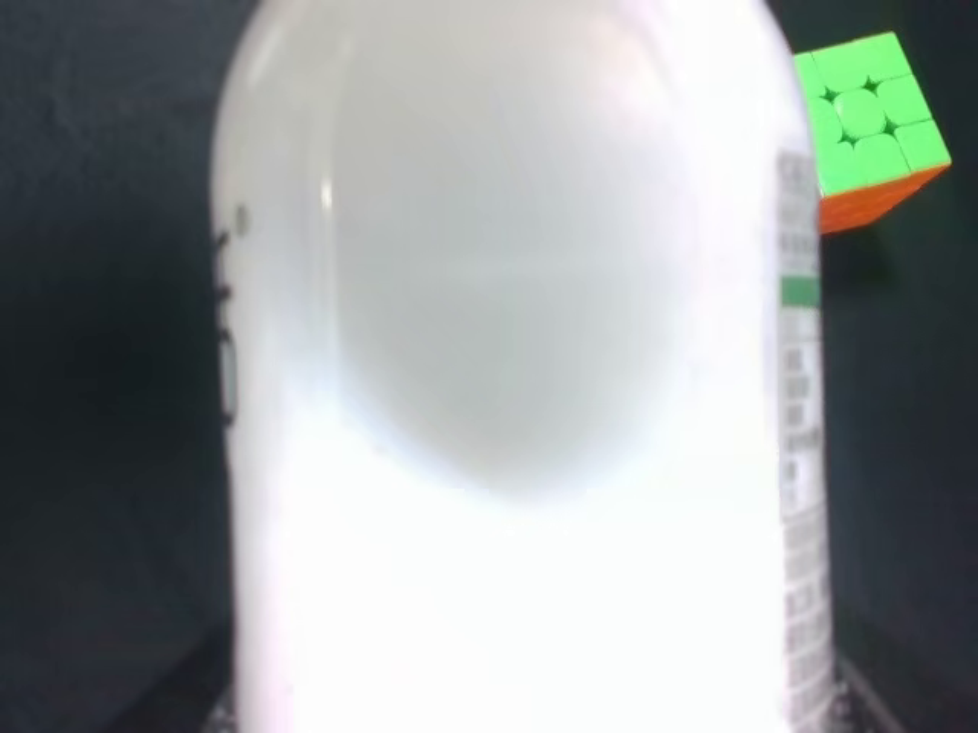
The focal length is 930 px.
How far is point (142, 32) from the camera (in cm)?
35.8
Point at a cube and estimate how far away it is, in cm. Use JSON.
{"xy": [880, 148], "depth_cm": 33.1}
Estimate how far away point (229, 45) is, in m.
0.363
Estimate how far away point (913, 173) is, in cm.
33.1
